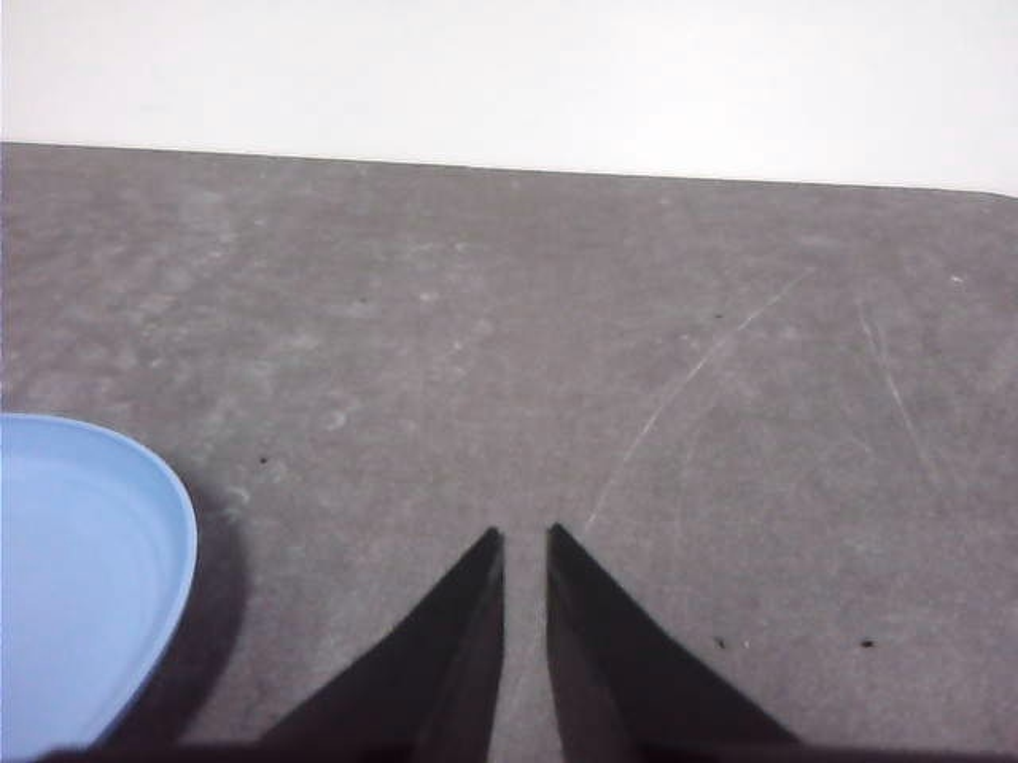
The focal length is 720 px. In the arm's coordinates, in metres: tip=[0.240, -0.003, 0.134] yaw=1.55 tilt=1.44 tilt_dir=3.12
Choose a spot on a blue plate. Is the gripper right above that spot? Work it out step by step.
Blue plate: pixel (80, 574)
Where the gripper would land: below the picture
Gap right in the picture: about -0.162 m
Gap up in the picture: about 0.104 m
Picture right, in the arm's axes = (cos(yaw), sin(yaw)) = (cos(1.55), sin(1.55)) = (0.021, 1.000)
Picture up, in the arm's axes = (-sin(yaw), cos(yaw)) = (-1.000, 0.021)
Move = gap right * picture right + gap up * picture up = -0.162 * (0.021, 1.000) + 0.104 * (-1.000, 0.021) = (-0.107, -0.160) m
New position = tip + move = (0.240, -0.003) + (-0.107, -0.160) = (0.133, -0.163) m
Length of the move = sqrt((-0.107)^2 + (-0.160)^2) = 0.192 m
Lined up (within 0.02 m)? 0.192 >= 0.02, so no
